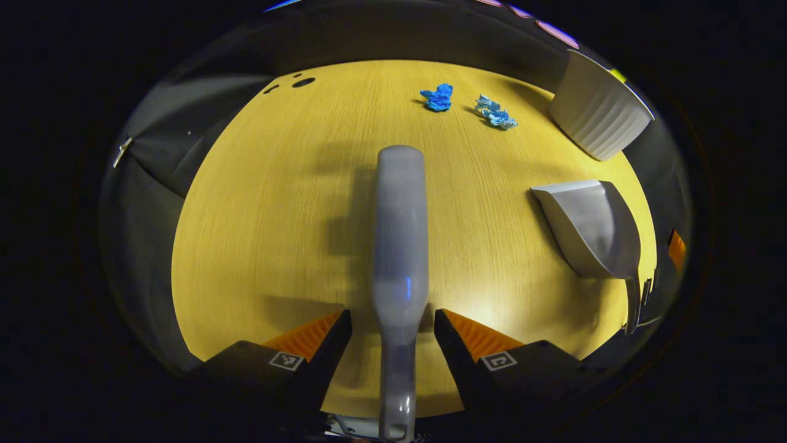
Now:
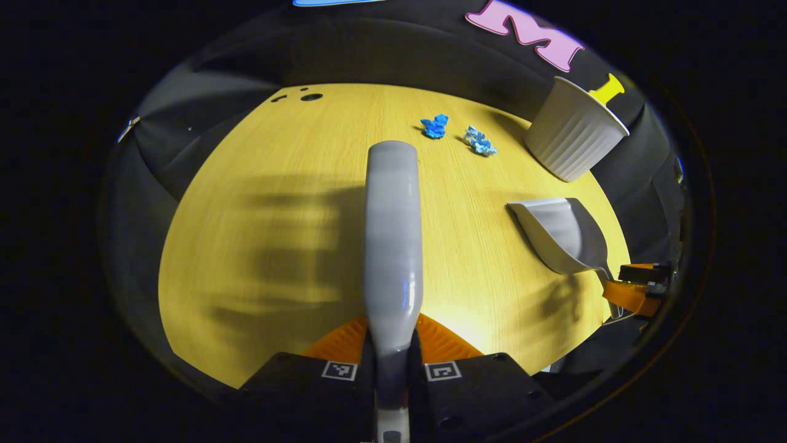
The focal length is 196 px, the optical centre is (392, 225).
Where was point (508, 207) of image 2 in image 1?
[530, 192]
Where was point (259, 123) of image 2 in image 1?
[250, 119]
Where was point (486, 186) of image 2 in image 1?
[503, 166]
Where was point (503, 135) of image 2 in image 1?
[524, 105]
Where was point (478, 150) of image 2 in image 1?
[493, 122]
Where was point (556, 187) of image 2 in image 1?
[588, 166]
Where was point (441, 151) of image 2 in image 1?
[447, 125]
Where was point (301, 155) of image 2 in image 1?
[286, 147]
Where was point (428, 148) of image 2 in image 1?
[430, 123]
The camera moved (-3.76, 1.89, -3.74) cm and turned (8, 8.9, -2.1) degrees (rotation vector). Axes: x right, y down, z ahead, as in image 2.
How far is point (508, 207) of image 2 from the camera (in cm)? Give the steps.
Match in image 1: (530, 192)
Lens distortion: too large to triangulate
Depth ≈ 25.4 cm
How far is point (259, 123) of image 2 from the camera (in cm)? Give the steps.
Match in image 1: (250, 119)
Lens distortion: too large to triangulate
Depth ≈ 26.4 cm
